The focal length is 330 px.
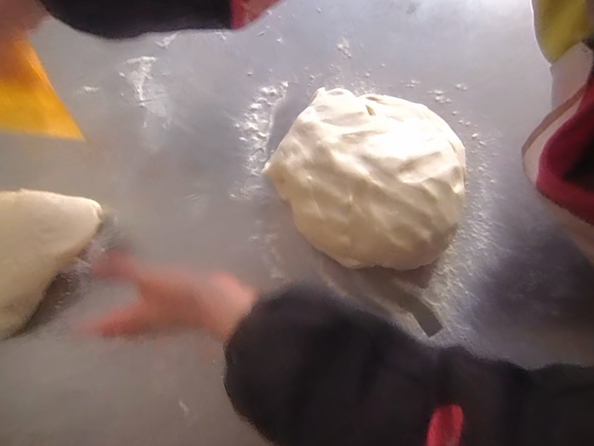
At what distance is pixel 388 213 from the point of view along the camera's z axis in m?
0.319

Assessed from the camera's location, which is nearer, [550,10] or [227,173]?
[550,10]

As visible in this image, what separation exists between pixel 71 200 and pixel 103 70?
18.6cm

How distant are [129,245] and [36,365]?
0.501 ft

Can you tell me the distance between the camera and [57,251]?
0.318 metres

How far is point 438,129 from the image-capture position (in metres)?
0.368

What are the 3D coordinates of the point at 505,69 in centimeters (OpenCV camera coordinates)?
(26.5, -19.5, 42.0)

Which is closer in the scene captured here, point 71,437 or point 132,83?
point 71,437

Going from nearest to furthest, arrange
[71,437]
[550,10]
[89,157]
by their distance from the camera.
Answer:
[550,10] < [71,437] < [89,157]

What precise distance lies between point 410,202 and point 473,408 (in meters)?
0.182

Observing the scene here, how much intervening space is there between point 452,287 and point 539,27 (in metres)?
0.237

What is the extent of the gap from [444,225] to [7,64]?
440 mm

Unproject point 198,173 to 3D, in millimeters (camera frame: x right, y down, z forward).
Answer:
(-118, -58, 394)

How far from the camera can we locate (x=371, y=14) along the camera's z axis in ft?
1.416

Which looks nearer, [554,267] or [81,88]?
[554,267]

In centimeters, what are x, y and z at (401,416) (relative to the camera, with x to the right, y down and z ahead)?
(6.1, 11.3, 19.3)

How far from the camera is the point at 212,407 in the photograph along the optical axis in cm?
33.6

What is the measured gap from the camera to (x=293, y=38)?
431 mm

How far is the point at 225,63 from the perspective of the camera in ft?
1.401

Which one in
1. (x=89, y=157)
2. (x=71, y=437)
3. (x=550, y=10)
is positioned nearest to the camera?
(x=550, y=10)

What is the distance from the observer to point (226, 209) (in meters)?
0.384

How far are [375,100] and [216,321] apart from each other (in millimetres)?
292

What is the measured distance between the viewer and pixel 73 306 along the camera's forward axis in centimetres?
35.9
